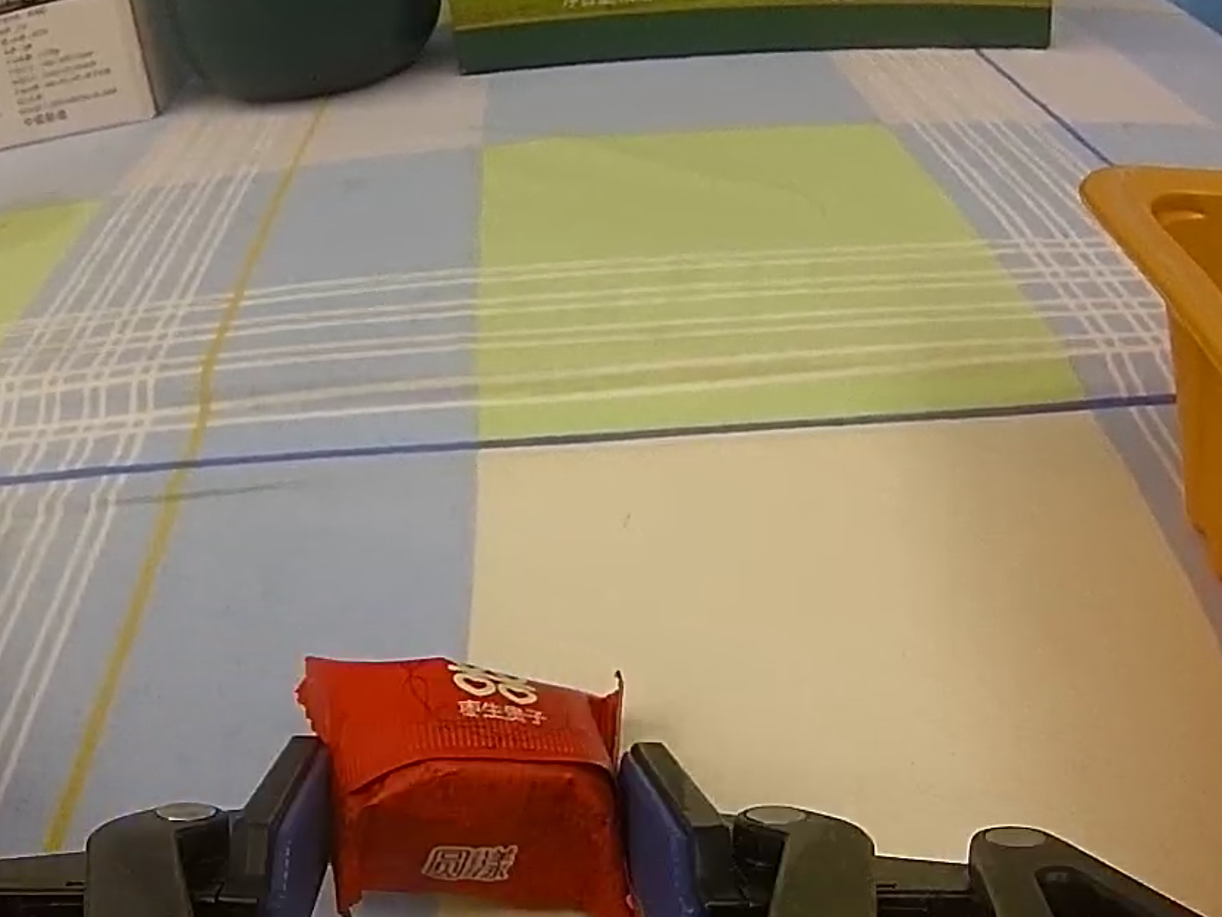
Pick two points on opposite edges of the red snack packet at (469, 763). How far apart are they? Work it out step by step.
Physical size ≈ 3.0 cm
Edge pixels: (461, 893), (476, 667)
Size in the image = √((476 − 461)² + (893 − 667)²) = 226 px
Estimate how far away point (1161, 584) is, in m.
0.19
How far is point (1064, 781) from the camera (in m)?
0.16
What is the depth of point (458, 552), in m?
0.23
